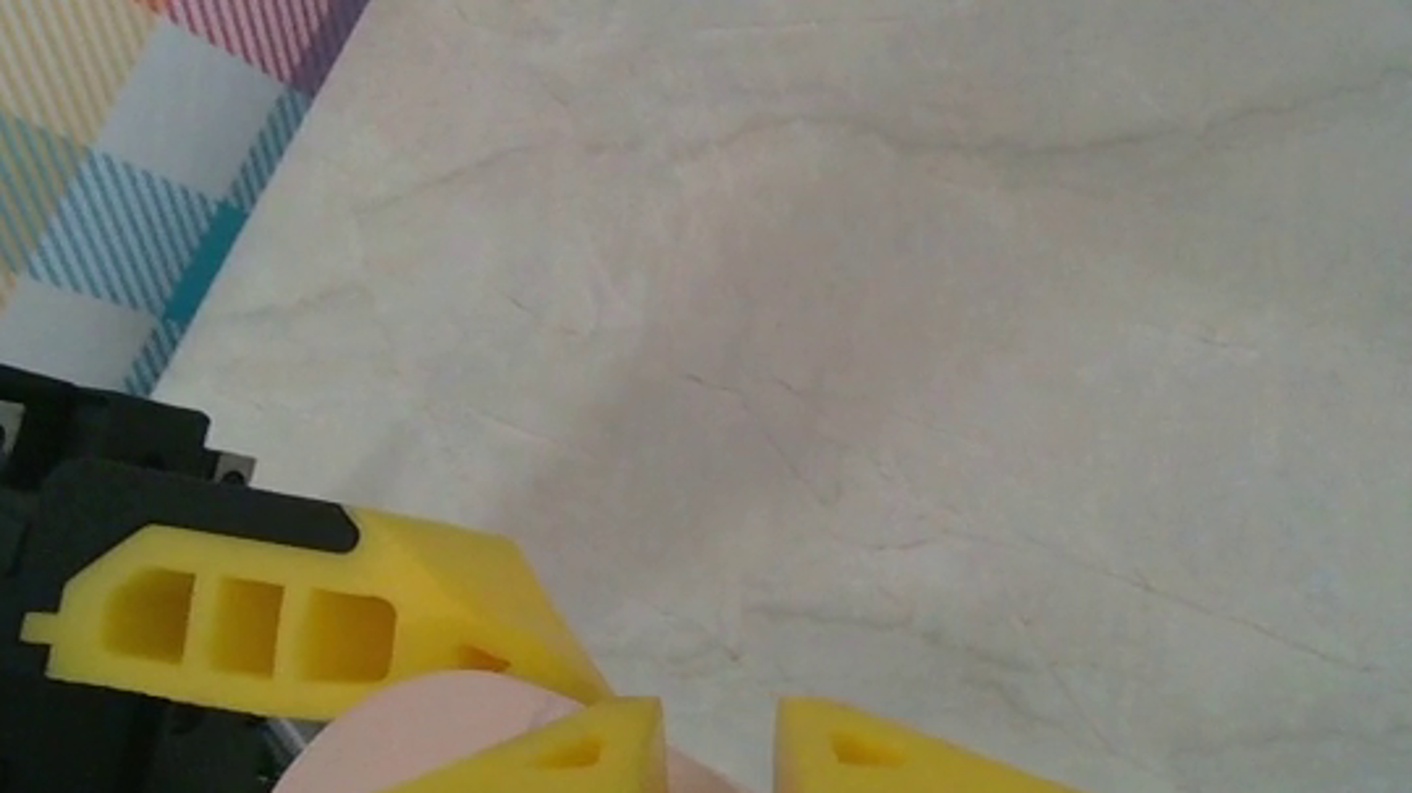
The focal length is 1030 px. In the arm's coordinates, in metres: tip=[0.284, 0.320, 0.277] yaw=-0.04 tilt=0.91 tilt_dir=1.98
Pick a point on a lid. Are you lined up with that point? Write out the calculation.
Lid: at (386, 739)
Spot straight below the gripper: (716, 752)
Gap right in the picture ~ -0.035 m
Gap up in the picture ~ 0.002 m
Picture right, in the arm's axes = (cos(yaw), sin(yaw)) = (cos(-0.04), sin(-0.04)) = (0.999, -0.040)
Picture up, in the arm's axes = (-sin(yaw), cos(yaw)) = (0.040, 0.999)
Move = gap right * picture right + gap up * picture up = -0.035 * (0.999, -0.040) + 0.002 * (0.040, 0.999) = (-0.035, 0.003) m
New position = tip + move = (0.284, 0.320) + (-0.035, 0.003) = (0.249, 0.323) m
Distance to move = sqrt((-0.035)**2 + 0.003**2) = 0.035 m
Lined up (within 0.02 m)? 0.035 >= 0.02, so no
